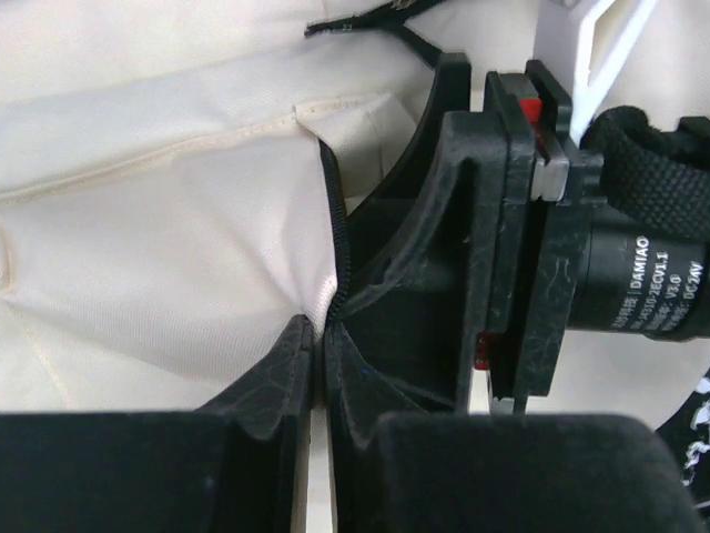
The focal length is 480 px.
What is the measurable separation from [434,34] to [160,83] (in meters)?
0.131

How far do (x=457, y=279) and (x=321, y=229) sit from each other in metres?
0.047

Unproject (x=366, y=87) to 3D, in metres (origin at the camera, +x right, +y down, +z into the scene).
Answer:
(0.005, -0.082, 0.222)

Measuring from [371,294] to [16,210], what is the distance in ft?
0.568

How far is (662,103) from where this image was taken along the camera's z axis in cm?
28.6

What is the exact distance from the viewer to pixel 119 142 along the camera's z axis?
0.662 ft

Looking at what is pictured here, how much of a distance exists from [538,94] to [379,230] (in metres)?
0.072

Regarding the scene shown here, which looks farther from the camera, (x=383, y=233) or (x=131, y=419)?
(x=383, y=233)

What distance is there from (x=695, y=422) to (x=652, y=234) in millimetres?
331

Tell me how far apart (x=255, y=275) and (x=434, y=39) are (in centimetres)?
14.6

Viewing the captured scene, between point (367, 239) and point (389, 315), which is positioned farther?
point (367, 239)

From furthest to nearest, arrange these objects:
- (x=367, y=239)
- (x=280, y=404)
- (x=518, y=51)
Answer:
1. (x=518, y=51)
2. (x=367, y=239)
3. (x=280, y=404)

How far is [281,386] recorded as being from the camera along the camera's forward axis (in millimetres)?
89

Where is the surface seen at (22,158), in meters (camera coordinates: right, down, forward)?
(-0.146, -0.048, 0.201)

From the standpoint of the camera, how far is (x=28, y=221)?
8.02 inches

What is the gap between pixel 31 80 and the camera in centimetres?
20.3

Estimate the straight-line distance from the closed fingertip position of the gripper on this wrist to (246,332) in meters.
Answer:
0.042

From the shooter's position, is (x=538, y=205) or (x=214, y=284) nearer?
(x=538, y=205)

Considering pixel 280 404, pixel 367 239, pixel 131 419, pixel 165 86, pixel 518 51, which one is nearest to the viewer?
pixel 131 419

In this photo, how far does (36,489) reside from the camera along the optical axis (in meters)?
0.029

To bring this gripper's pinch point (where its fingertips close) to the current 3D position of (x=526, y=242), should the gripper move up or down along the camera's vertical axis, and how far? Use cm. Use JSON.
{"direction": "up", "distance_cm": 2.5}

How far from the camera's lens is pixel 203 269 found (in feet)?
0.615

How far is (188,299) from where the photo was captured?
0.619ft

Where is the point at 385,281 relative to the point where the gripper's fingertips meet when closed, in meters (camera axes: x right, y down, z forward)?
(0.020, -0.015, -0.014)

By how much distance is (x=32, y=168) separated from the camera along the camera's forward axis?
0.663 feet

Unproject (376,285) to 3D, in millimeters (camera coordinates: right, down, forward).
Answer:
(6, 5, 136)

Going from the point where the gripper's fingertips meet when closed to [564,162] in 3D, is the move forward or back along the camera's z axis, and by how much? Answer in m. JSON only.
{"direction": "back", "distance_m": 0.032}
